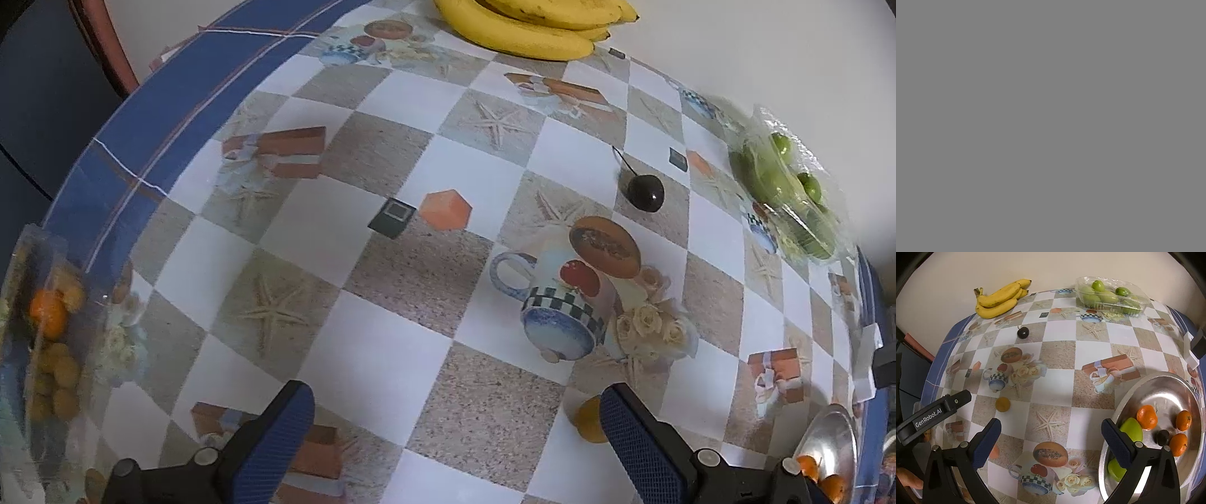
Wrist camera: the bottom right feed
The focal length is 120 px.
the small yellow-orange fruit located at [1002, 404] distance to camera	19.2 cm.
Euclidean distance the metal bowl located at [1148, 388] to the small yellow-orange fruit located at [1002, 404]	23.8 cm.
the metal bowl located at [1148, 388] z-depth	13.4 cm.
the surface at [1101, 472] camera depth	10.4 cm.
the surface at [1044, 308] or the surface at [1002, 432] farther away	The surface at [1044, 308].
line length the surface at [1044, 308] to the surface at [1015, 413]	27.7 cm.
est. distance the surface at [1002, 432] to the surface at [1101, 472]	16.7 cm.
